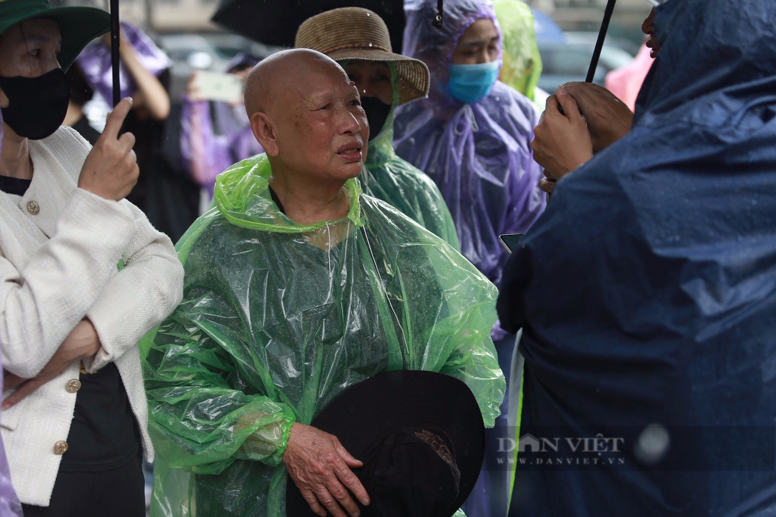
### Depth to the straw wide-brim hat near (x=362, y=46), please.
approximately 2.46 meters

### Who's closer to the camera, the smartphone near (x=219, y=86) or the blue surgical mask near (x=472, y=81)?
the blue surgical mask

### For the purple plastic poncho near (x=215, y=135) and the green plastic raincoat near (x=405, y=179), whose distance to the camera is larger?
the purple plastic poncho

